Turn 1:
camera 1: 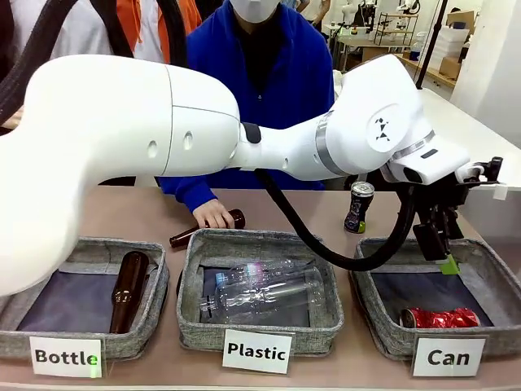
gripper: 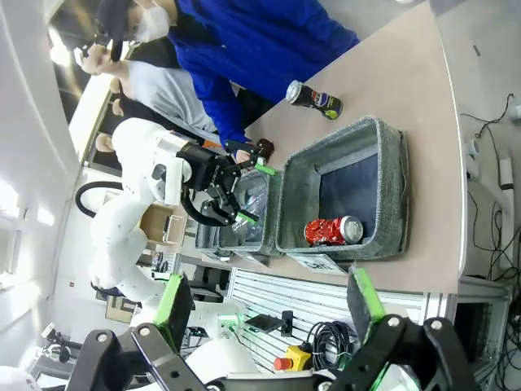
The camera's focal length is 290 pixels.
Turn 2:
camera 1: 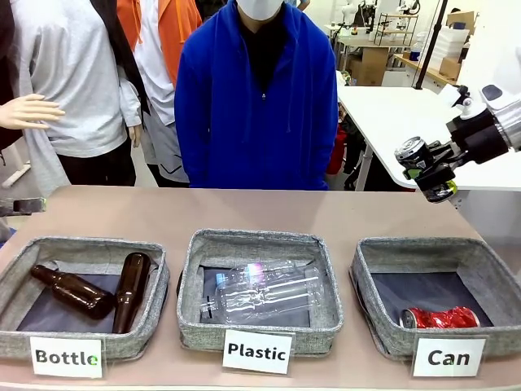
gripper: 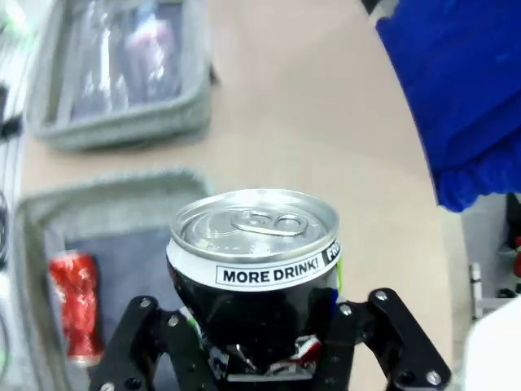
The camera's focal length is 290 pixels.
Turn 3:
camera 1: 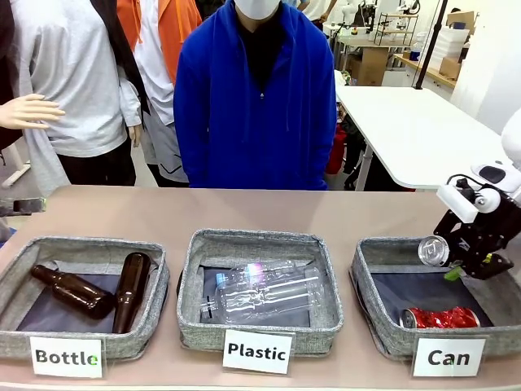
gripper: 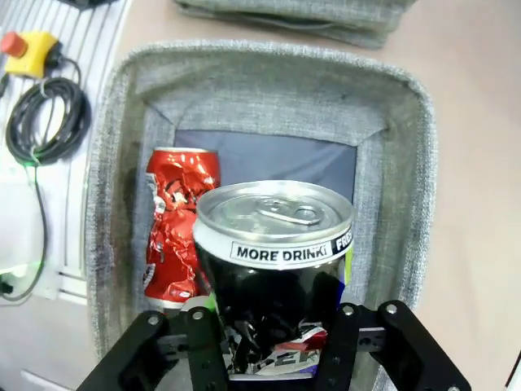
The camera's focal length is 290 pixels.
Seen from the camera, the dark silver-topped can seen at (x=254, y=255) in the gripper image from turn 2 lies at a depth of 9.4cm.
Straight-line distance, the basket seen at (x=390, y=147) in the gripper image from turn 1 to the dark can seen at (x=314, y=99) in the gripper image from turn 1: 27.7cm.
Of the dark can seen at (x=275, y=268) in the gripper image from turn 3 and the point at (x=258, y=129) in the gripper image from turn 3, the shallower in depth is the dark can seen at (x=275, y=268) in the gripper image from turn 3.
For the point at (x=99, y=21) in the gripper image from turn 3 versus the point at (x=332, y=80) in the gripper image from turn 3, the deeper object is the point at (x=99, y=21) in the gripper image from turn 3.
